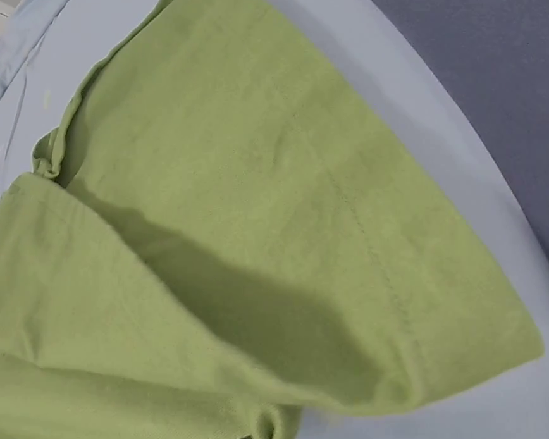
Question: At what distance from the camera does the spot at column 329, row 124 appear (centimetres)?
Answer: ~11.0 cm

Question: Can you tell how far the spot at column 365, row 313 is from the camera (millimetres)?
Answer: ~90 mm

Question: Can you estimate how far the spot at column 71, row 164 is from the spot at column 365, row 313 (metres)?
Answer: ~0.209 m

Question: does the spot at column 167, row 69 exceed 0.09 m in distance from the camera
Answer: yes

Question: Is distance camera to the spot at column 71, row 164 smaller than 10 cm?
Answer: no

